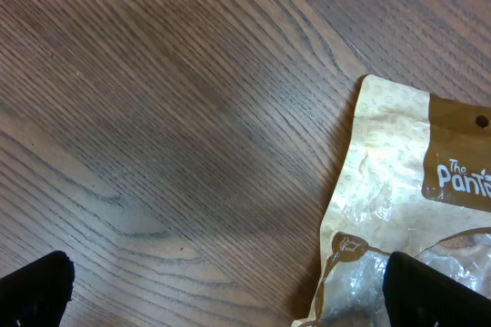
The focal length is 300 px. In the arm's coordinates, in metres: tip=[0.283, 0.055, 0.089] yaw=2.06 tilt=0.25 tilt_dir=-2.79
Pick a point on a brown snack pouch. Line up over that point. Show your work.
Brown snack pouch: at (421, 203)
Spot straight below the gripper: (218, 183)
Error right in the picture ≈ 0.137 m
Error up in the picture ≈ -0.014 m
Picture right, in the arm's axes = (cos(yaw), sin(yaw)) = (cos(2.06), sin(2.06)) = (-0.470, 0.883)
Picture up, in the arm's axes = (-sin(yaw), cos(yaw)) = (-0.883, -0.470)
Move = error right × picture right + error up × picture up = 0.137 × (-0.470, 0.883) + (-0.014) × (-0.883, -0.470) = (-0.052, 0.128) m
Target = tip + move = (0.283, 0.055) + (-0.052, 0.128) = (0.231, 0.183) m
Length of the move = √((-0.052)² + 0.128²) = 0.138 m
Lined up before moving (within 0.02 m)? 0.138 ≥ 0.02, so no
